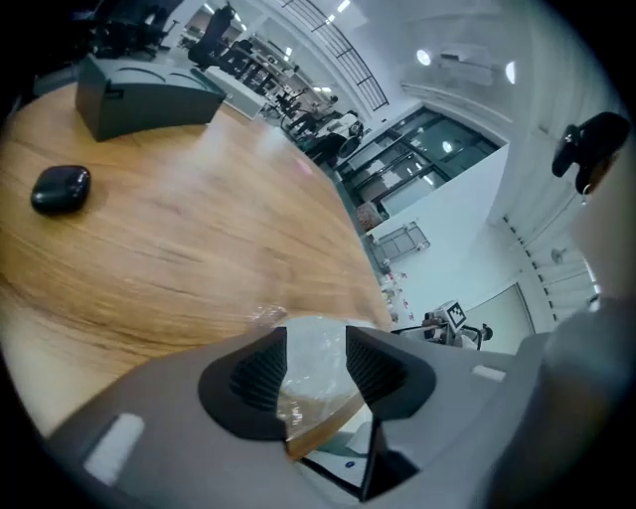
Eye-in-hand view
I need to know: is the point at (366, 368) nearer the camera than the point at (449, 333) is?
yes
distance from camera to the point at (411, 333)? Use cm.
Close to 28.8 centimeters.
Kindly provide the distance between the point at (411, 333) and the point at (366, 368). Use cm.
I'd say 30.3 centimeters.
